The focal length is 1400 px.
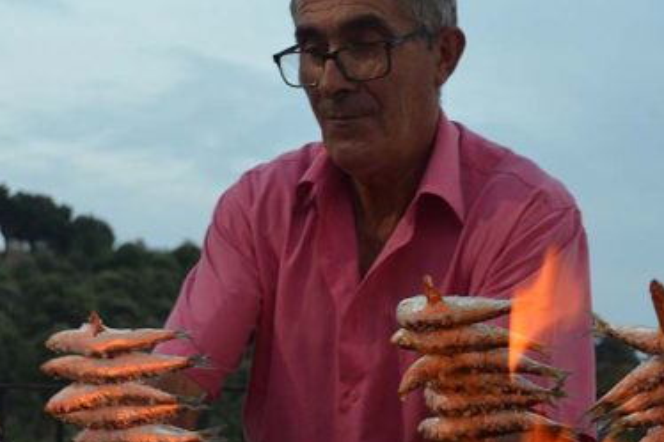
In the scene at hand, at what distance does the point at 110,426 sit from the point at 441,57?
6.31 ft

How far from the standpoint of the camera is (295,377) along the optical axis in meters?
3.65

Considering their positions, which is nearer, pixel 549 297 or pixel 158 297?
pixel 549 297

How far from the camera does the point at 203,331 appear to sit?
3612mm

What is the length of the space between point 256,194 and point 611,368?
7.31m

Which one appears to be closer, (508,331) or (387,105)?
(508,331)

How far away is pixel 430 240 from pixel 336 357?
0.38 meters

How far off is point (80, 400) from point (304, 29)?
159 centimetres

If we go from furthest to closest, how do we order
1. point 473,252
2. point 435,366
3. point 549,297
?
point 473,252, point 549,297, point 435,366

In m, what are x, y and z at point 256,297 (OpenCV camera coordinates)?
(-0.20, 0.20, 3.75)

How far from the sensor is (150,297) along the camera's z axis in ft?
71.8

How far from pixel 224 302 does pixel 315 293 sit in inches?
9.4

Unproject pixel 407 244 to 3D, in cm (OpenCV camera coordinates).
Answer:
(19, 6, 356)

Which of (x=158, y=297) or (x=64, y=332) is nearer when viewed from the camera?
(x=64, y=332)

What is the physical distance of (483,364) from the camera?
189 centimetres

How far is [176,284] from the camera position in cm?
2200

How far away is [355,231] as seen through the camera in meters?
3.73

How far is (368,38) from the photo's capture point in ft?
11.3

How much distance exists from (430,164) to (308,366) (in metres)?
0.61

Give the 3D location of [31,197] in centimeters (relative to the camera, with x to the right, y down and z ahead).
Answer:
(-593, -45, 2783)

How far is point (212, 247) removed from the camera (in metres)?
3.83

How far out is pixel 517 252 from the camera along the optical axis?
134 inches

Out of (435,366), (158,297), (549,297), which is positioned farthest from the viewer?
(158,297)
